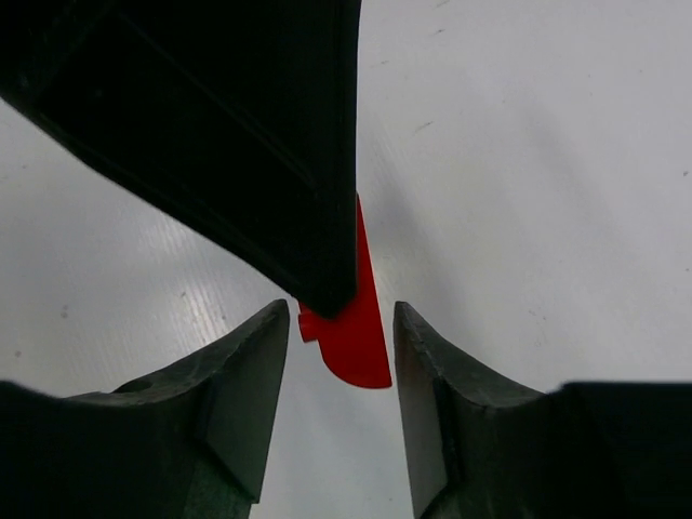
the point at 346,74 vs the point at 489,42 nearer: point at 346,74
the point at 27,95 vs the point at 348,208 nearer: point at 27,95
est. distance the point at 346,74 to the point at 350,424 (centimeters): 24.8
the point at 42,342 observed depth (centimeters): 28.9
